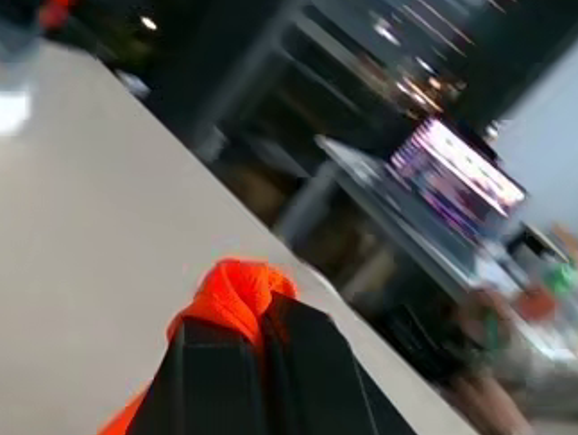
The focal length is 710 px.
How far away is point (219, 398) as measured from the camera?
0.222 ft

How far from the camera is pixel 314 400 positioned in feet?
0.23

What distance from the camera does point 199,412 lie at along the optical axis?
66 millimetres

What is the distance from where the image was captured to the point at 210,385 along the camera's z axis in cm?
6.9

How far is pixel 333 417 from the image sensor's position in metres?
0.07

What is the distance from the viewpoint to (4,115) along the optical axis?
1.634 ft

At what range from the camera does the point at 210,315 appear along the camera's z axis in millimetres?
84
